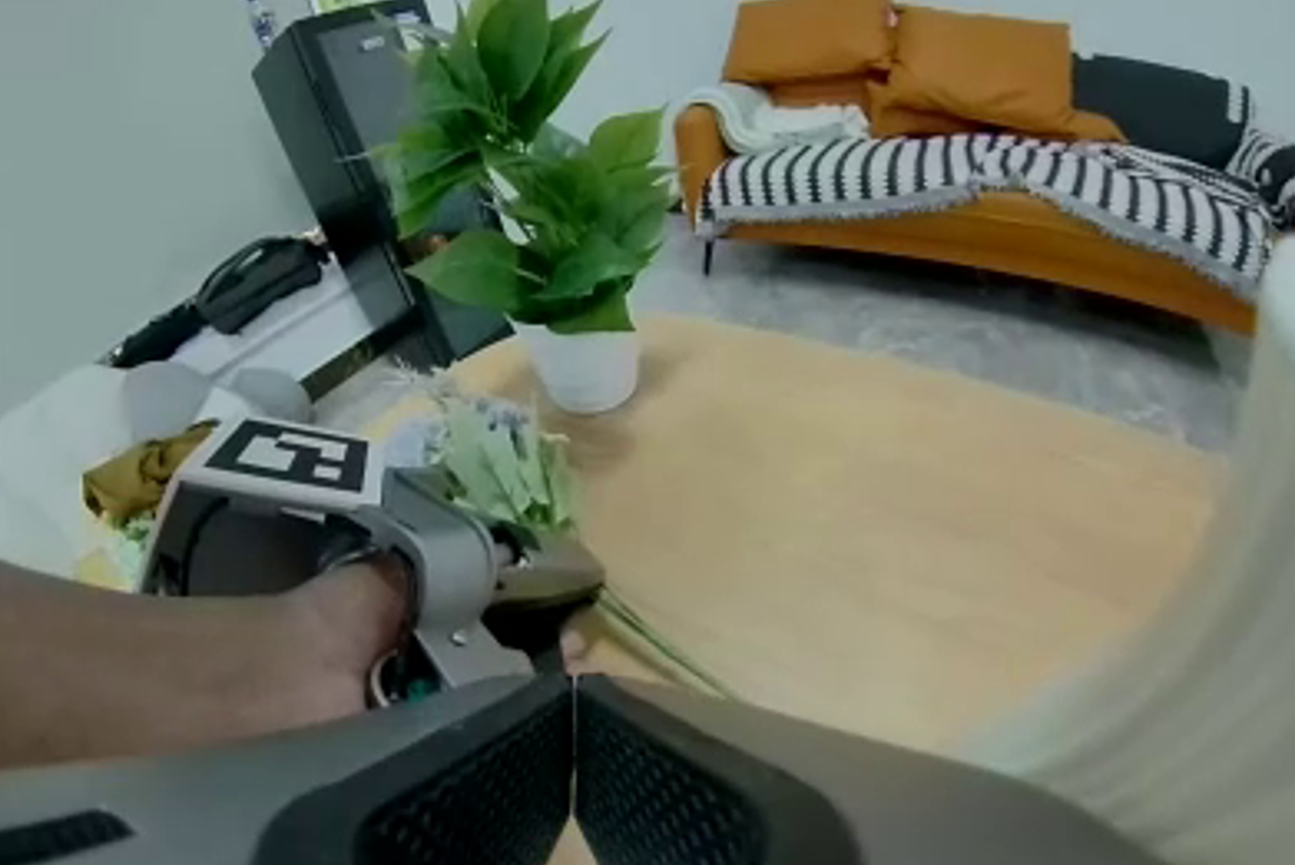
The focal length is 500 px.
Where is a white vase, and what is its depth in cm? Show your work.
Pixel: (587, 369)
Opposite edges: (535, 367), (638, 373)
Size in pixels = √((638 - 535)² + (373 - 367)²) = 103 px
True size ≈ 8.5 cm
Depth = focal length · true size / size in pixels = 500 · 8.5 / 103 = 41.3 cm
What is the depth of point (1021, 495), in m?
0.249
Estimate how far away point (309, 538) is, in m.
0.153
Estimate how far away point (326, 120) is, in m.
1.049
